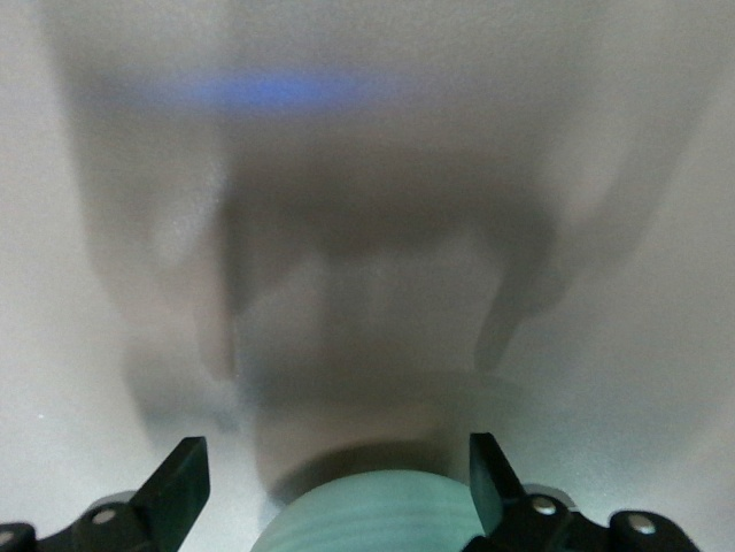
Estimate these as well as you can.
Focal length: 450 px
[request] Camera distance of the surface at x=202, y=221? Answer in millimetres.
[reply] Roughly 117mm.
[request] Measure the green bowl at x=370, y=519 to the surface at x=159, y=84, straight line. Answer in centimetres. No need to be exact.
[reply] They're about 15cm apart.
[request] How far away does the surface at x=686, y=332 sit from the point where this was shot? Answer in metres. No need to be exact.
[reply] 0.16m or so.
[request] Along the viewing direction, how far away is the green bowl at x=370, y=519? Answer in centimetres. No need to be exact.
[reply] About 15cm from the camera.
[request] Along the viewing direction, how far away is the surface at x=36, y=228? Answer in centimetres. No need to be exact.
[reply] 11cm, roughly.
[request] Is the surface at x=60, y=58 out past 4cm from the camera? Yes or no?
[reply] Yes.
